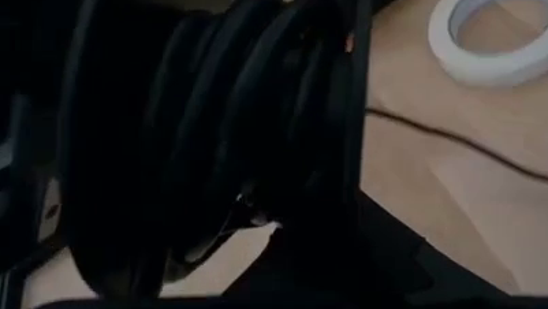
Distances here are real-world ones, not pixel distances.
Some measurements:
1. What is the Euclidean distance between point column 246, row 259 and point column 494, row 3? Round it.
0.30 m
2. Can you tell how far point column 324, row 48 is from the camera? Round it.
0.09 m
3. Depth reading at point column 246, row 259? Round it.
0.39 m
4. Point column 200, row 26 — depth? Round it.
0.10 m
5. What is the Euclidean distance between point column 324, row 48 and point column 200, row 26? Round it.
0.03 m
6. From this vantage point, how far off is point column 494, row 3? Round it.
0.36 m
7. Point column 454, row 90 or point column 192, row 55, which one's closer?
Point column 192, row 55
8. what is distance between point column 454, row 90 and point column 192, row 55
Round it.
0.30 m
